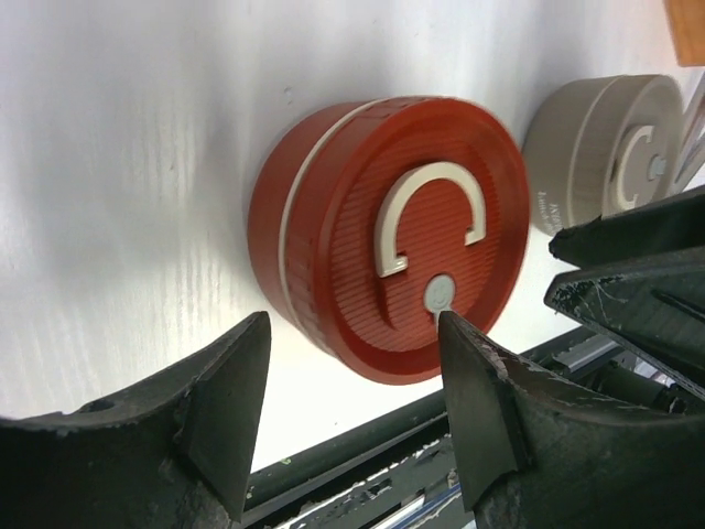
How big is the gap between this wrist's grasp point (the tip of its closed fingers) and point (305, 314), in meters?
0.02

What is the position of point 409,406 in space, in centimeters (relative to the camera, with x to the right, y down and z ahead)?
(3.5, 9.9, 29.8)

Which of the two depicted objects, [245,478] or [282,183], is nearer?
[245,478]

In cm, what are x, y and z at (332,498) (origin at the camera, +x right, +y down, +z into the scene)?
(-1.7, 14.7, 26.8)

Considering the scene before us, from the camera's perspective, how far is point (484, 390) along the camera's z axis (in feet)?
0.31

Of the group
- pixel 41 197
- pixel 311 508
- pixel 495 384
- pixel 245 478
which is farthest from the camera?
pixel 311 508

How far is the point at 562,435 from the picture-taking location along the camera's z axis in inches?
2.28

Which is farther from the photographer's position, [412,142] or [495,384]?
[412,142]

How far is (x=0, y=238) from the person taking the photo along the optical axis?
13.6 centimetres

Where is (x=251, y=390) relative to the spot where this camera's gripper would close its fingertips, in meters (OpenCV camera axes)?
(-0.028, 0.017, -0.029)

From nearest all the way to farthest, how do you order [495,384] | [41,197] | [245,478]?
[495,384]
[245,478]
[41,197]

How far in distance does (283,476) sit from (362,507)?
0.08 meters

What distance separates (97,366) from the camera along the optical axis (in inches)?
6.44

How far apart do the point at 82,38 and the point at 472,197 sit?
14.7 cm

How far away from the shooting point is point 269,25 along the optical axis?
171mm

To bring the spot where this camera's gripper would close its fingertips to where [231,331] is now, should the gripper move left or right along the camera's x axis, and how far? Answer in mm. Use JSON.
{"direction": "left", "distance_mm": 33}

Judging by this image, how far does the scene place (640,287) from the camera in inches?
5.87

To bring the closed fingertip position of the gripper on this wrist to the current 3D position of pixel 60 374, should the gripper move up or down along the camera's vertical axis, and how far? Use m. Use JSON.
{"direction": "down", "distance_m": 0.021}

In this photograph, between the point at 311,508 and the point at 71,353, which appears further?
the point at 311,508

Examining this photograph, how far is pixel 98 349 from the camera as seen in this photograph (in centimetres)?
16.2

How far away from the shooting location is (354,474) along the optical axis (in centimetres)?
28.2

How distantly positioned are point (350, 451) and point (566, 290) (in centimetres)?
18.1

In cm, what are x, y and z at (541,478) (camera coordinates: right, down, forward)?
(2.8, 3.3, 6.5)

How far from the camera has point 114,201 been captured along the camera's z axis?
0.501 feet

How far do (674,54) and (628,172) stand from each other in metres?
0.25

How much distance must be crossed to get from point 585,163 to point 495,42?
9.1cm
